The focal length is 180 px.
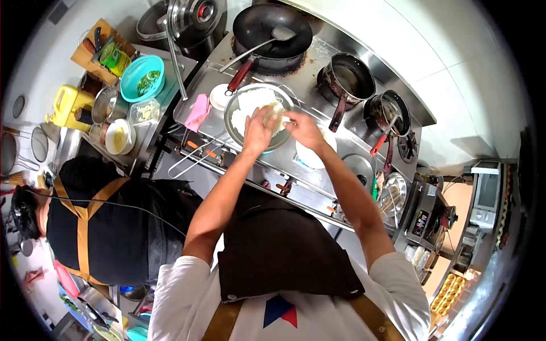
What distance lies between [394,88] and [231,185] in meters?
1.028

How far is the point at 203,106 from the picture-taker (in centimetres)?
63.2

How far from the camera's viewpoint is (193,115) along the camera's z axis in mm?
641

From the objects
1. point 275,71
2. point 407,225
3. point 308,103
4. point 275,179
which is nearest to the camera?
point 275,71

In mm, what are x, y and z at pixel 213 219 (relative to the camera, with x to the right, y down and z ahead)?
(-114, 104, 360)

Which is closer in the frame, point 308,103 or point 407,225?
point 308,103

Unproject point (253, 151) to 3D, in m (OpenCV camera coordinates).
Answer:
(-0.029, -0.051, 0.425)

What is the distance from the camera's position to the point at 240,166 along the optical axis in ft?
1.341

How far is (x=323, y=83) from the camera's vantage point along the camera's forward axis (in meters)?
0.645

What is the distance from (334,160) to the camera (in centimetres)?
39.0

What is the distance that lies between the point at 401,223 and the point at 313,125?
2.971 ft

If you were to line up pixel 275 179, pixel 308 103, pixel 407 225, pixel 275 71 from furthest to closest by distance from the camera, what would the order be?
pixel 275 179 → pixel 407 225 → pixel 308 103 → pixel 275 71

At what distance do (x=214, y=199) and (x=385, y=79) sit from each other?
1064 millimetres

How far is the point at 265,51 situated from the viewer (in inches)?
25.82

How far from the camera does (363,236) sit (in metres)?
0.340

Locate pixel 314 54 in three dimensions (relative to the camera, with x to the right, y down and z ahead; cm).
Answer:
(23.4, -56.9, 67.9)

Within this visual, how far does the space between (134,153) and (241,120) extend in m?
0.501

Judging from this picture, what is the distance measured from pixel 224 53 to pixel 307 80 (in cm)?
38.7

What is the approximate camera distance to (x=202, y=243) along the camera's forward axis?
325 mm

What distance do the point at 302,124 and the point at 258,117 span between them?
4.58 inches

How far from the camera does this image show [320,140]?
1.341 feet
